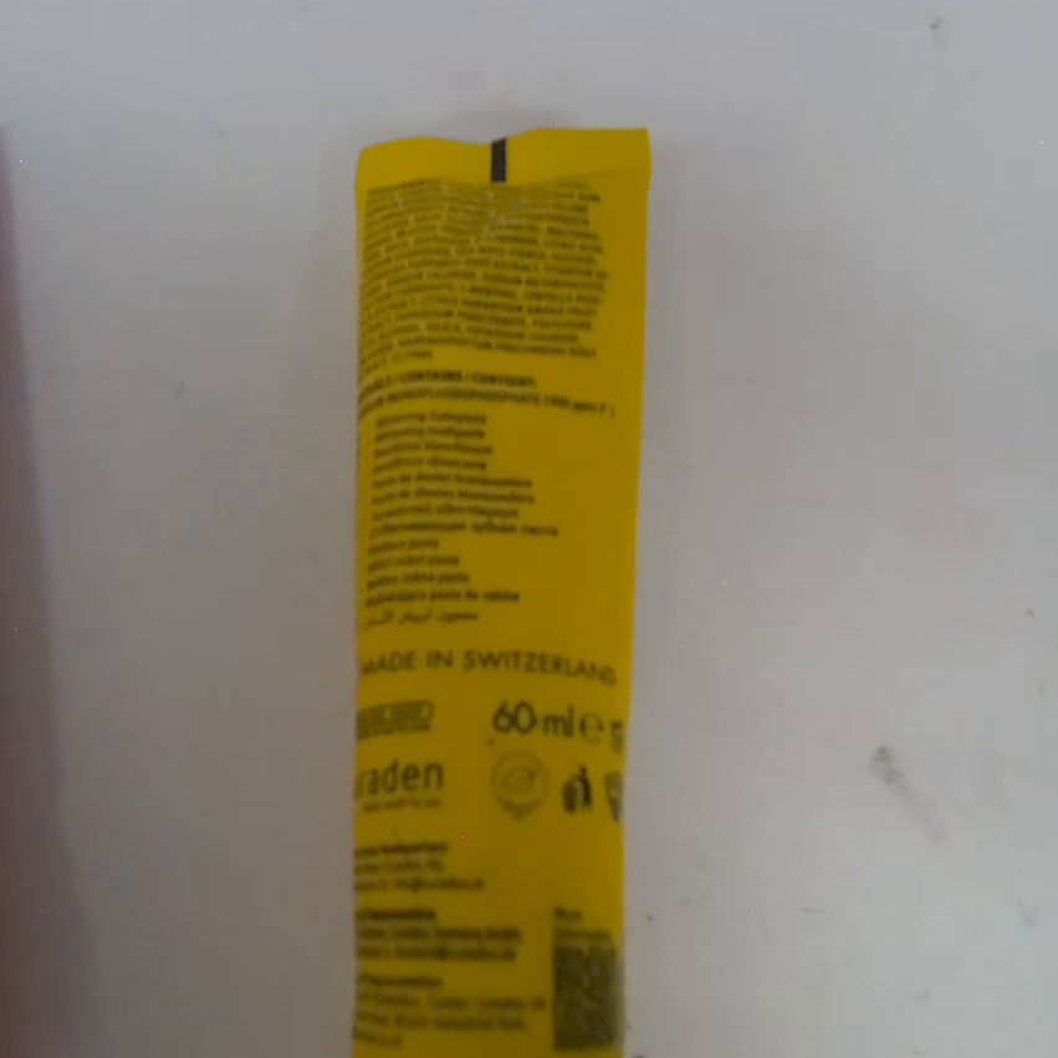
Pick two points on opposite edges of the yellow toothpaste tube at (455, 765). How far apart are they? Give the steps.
Real span ≈ 3.0 cm
Edges: (354, 765), (625, 767)
Span in pixels = √((625 - 354)² + (767 - 765)²) = 271 px
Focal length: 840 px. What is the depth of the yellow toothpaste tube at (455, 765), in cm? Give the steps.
Distance from the camera = focal length · real span / span in pixels = 840 · 3.0 / 271 = 9.3 cm
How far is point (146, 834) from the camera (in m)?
0.124
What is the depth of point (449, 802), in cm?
8.8
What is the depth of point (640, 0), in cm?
15.3
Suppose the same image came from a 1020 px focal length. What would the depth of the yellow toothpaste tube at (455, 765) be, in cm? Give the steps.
Distance from the camera = focal length · real span / span in pixels = 1020 · 3.0 / 271 = 11.3 cm
